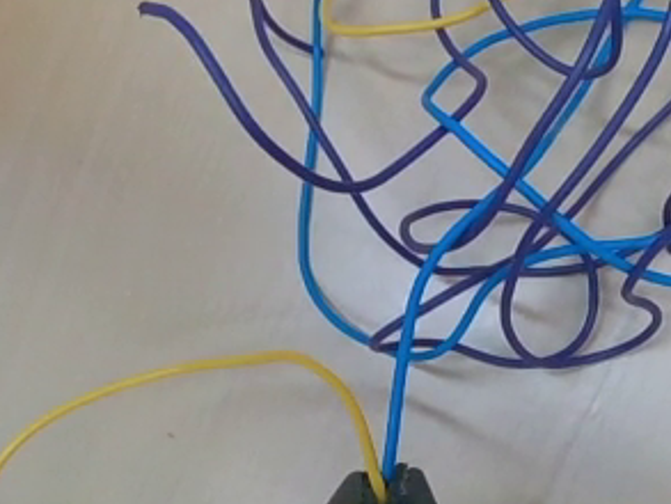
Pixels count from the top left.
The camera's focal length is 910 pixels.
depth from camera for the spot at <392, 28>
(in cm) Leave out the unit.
20.0
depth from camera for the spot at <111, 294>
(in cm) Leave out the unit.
22.4
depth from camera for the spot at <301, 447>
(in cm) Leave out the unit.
19.9
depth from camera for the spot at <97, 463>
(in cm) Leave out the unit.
21.7
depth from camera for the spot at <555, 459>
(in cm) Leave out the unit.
17.9
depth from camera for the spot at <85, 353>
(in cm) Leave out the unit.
22.4
